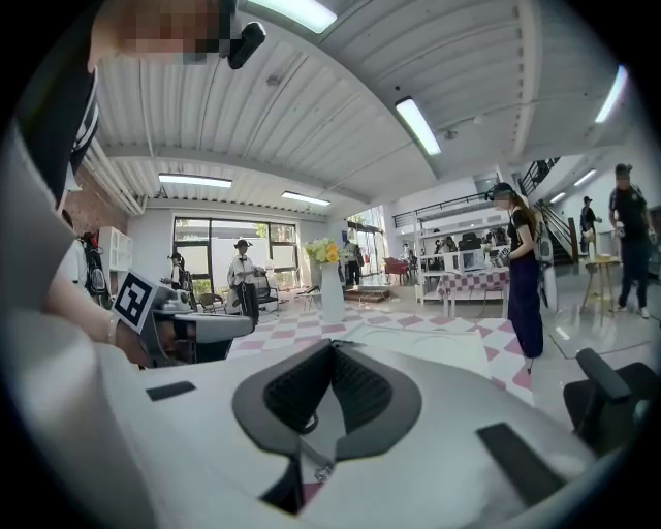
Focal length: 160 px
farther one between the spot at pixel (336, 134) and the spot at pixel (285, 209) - the spot at pixel (285, 209)
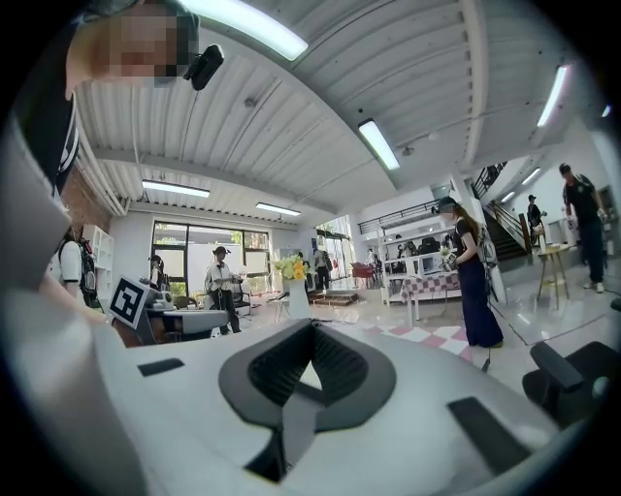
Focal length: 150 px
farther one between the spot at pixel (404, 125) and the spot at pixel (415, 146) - the spot at pixel (415, 146)
